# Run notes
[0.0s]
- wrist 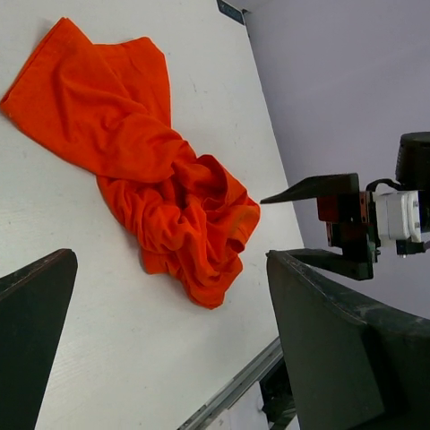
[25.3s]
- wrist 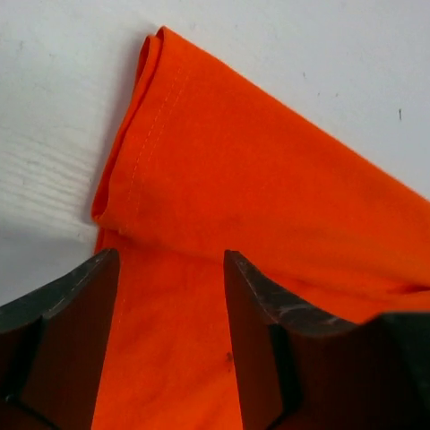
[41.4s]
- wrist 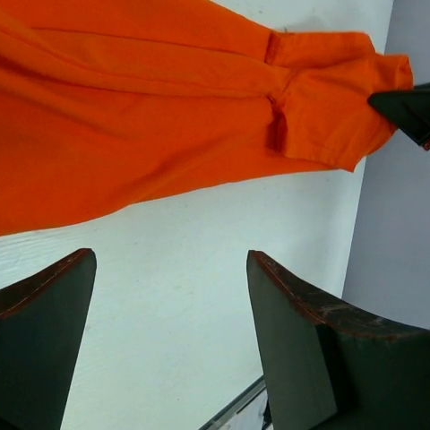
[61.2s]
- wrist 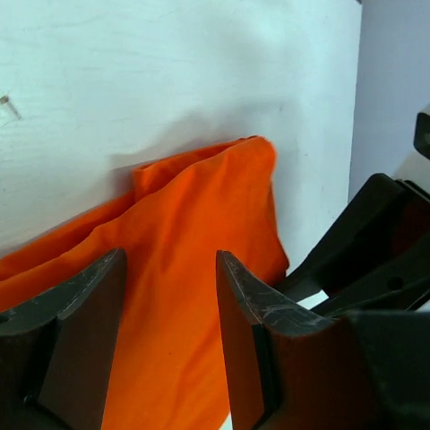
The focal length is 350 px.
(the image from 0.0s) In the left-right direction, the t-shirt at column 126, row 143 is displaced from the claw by 6.3 centimetres to the left.
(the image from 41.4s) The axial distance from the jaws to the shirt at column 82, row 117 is 11.3 centimetres.
